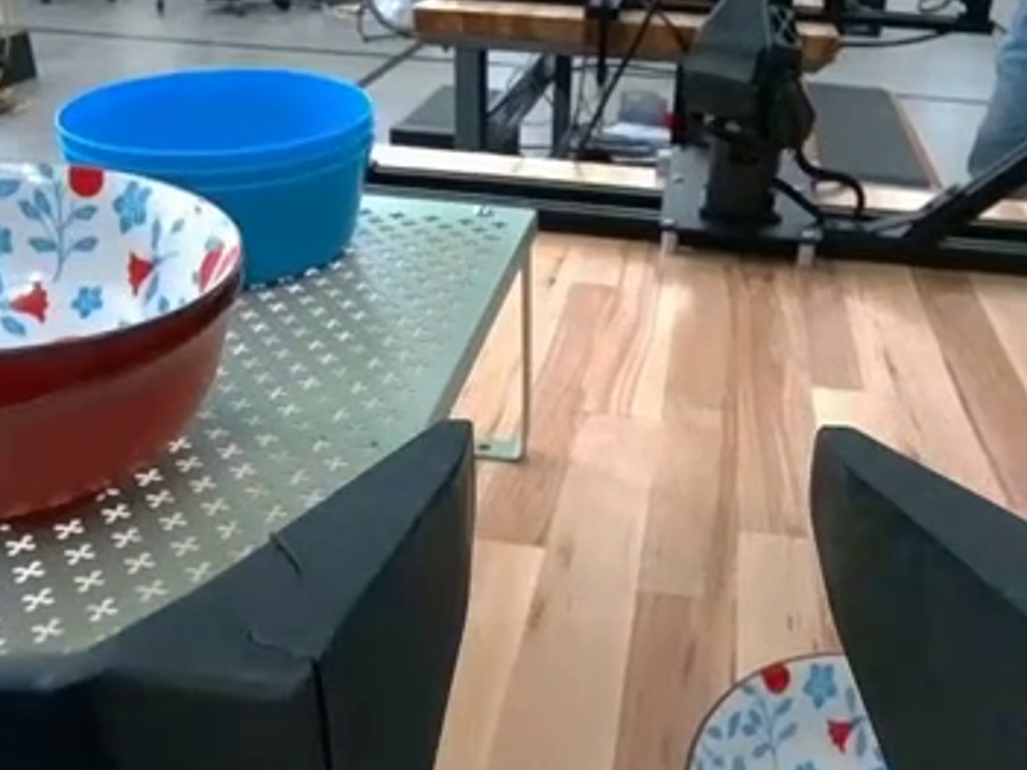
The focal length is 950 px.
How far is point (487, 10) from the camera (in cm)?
190.3
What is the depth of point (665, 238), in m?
0.760
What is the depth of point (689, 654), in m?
0.387
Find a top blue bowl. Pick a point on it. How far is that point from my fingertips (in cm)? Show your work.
Where the fingertips would meet: at (661, 476), depth: about 11.0 cm
Top blue bowl: at (232, 115), depth: about 42.4 cm
Ahead = object depth - fingertip depth = 42.4 - 11.0 = 31.4 cm
Right of the fingertips: about -16.3 cm
Down from the fingertips: about -10.6 cm
Total distance = sqrt(ahead^2 + right^2 + down^2) = sqrt(31.4^2 + (-16.3)^2 + (-10.6)^2) = 36.9 cm
